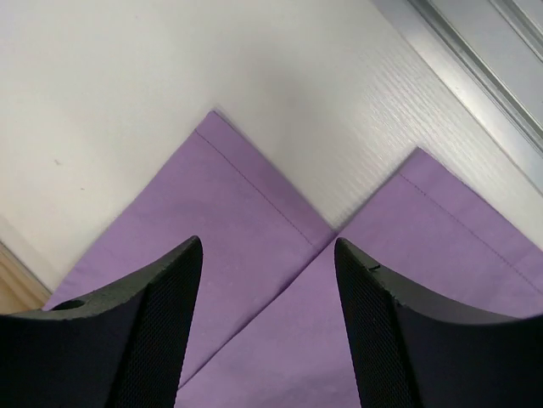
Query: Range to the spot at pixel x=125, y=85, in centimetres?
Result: ~22.8 centimetres
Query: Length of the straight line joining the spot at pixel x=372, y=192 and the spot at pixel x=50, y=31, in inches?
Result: ~9.7 inches
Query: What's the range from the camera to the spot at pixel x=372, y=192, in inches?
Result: ~8.4 inches
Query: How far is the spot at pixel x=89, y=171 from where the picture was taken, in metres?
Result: ~0.255 metres
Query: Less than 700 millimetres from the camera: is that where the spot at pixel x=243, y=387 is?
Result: Yes
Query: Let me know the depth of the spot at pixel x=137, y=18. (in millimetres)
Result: ~213 millimetres
